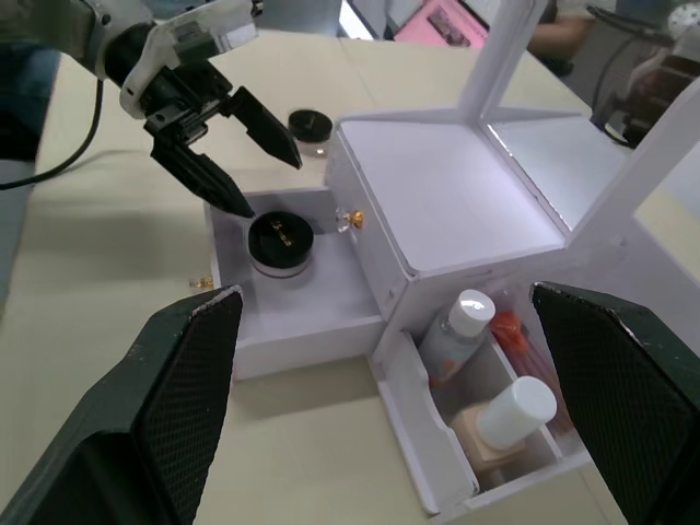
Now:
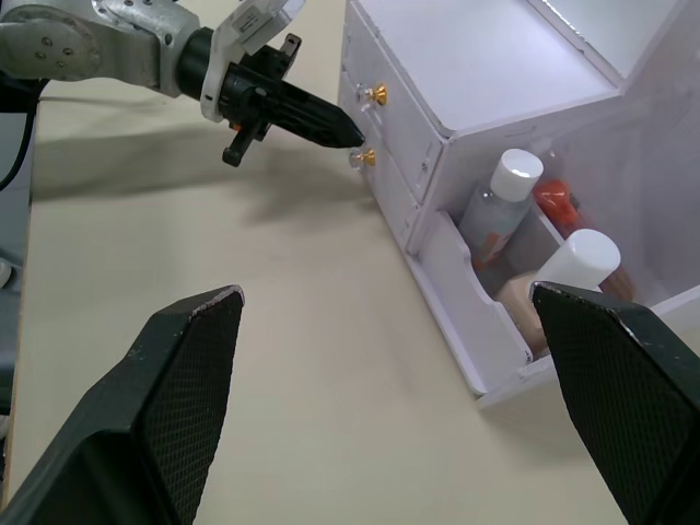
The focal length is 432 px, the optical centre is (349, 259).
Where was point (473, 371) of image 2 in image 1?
[425, 490]
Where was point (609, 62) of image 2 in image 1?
[557, 215]
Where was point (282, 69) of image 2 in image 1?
moved
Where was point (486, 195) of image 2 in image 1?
[444, 326]
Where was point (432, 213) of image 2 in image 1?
[396, 333]
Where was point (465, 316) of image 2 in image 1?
[421, 435]
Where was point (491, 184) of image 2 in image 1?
[449, 318]
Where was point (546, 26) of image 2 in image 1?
[506, 171]
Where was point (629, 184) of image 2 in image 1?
hidden
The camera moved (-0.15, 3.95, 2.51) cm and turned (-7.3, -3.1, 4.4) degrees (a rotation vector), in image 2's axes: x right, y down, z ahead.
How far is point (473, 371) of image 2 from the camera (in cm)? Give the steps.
Match in image 1: (425, 490)
Lens distortion: small
Without the rotation = (425, 490) rotated by (7.3, 3.1, -4.4) degrees = (459, 419)
Shift in y = 419 - 371 = 48 px
Pixels from centre = 419 - 259 = 160 px
Depth = (focal length * move down - pixels from centre * move ahead) / shift = (432 * 3.95 - 160 * 2.51) / 48 = (1706.4 - 401.6) / 48 = 1304.8 / 48 = 27.2 cm
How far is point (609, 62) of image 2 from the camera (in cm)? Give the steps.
Match in image 1: (557, 215)
Lens distortion: small
Without the rotation = (557, 215) rotated by (7.3, 3.1, -4.4) degrees = (586, 138)
Shift in y = 138 - 62 = 76 px
Pixels from centre = 138 - 259 = -121 px
Depth = (focal length * move down - pixels from centre * move ahead) / shift = (432 * 3.95 - (-121) * 2.51) / 76 = (1706.4 - (-303.71)) / 76 = 2010.11 / 76 = 26.4 cm
